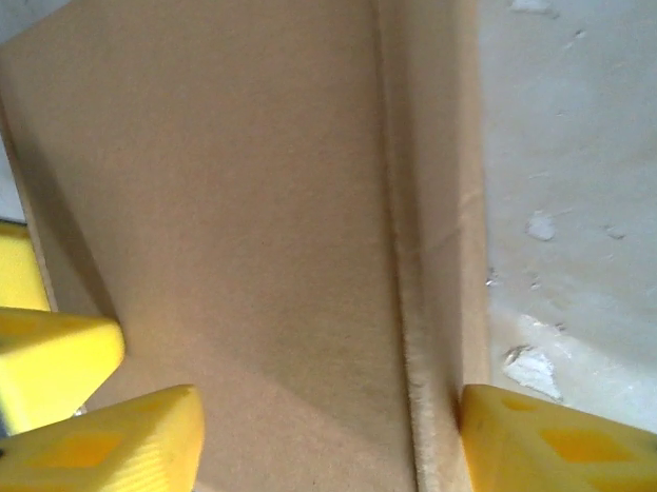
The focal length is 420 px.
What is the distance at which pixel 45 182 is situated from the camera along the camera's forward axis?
0.156 m

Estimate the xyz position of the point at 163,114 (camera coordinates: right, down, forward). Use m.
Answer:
(-0.044, -0.035, 0.111)

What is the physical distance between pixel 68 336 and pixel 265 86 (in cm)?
9.1

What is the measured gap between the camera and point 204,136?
0.340 ft

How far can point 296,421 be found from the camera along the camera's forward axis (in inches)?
4.14

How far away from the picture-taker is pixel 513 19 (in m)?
0.099

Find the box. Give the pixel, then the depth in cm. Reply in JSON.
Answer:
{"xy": [233, 224], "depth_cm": 10.3}

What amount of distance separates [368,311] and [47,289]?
0.151 meters

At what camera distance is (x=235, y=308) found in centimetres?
10.9

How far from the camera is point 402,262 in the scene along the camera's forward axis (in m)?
0.082

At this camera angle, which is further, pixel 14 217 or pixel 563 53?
pixel 14 217

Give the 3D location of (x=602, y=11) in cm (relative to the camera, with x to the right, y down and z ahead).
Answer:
(6.0, -5.1, 9.0)

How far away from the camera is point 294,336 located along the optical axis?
0.099m

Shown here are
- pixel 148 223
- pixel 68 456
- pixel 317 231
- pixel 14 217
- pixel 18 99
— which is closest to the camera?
pixel 68 456

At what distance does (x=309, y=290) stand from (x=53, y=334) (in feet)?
0.258

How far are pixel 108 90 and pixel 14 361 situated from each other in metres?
0.081

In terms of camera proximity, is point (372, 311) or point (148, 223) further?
point (148, 223)

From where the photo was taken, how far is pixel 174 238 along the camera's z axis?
11.9 cm
